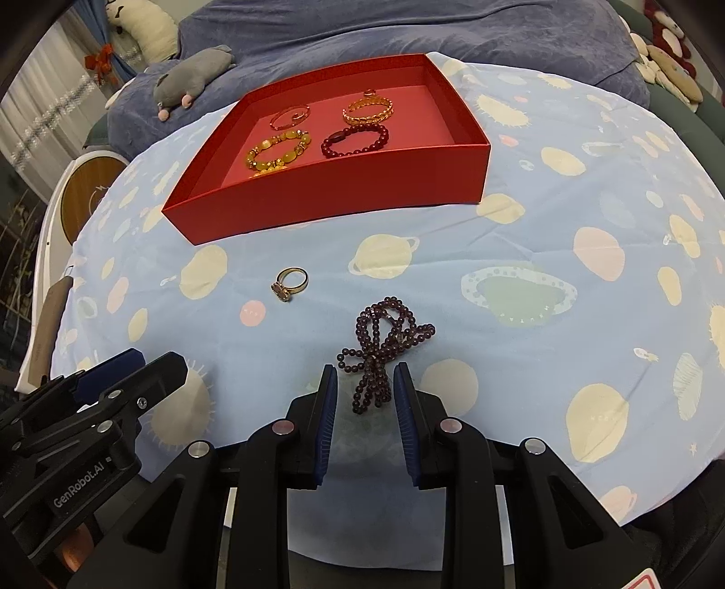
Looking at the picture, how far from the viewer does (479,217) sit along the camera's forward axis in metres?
0.17

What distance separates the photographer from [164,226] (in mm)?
248

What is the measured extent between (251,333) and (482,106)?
0.992 feet

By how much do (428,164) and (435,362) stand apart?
112 mm

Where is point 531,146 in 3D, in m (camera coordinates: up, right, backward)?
(0.145, 0.153, -0.193)

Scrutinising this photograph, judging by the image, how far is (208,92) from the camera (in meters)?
0.70

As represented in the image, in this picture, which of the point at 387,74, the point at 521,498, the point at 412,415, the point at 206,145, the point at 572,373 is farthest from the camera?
the point at 387,74

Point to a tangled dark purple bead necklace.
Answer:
[383, 349]

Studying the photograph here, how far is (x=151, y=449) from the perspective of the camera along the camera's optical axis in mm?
141

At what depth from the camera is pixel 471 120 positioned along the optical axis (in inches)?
5.81

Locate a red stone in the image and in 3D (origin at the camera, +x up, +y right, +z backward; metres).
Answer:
[290, 282], at (0.014, -0.047, -0.175)

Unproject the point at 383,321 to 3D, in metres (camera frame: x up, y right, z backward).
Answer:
(-0.009, 0.011, -0.152)

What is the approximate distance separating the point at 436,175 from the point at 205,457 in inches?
7.00

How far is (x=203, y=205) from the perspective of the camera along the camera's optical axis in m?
0.17

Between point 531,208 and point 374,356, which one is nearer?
point 374,356

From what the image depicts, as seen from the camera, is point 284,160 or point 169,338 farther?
point 284,160

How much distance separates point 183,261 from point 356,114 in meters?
0.23

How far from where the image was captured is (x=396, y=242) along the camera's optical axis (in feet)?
0.57

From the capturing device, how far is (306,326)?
6.30 inches

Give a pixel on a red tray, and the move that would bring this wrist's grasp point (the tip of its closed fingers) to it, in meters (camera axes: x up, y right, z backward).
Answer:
(326,190), offset (0.110, -0.025, -0.040)
